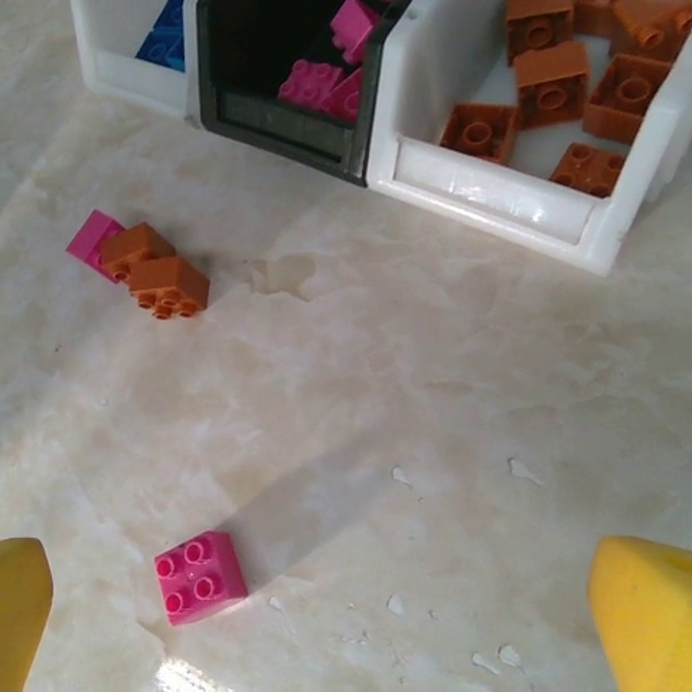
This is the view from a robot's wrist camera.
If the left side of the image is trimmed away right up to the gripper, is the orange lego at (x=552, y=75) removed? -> No
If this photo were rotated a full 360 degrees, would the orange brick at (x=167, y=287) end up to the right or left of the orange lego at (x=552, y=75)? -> Left
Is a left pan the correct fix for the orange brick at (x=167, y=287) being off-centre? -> Yes
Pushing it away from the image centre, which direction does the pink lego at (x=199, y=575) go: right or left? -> Left
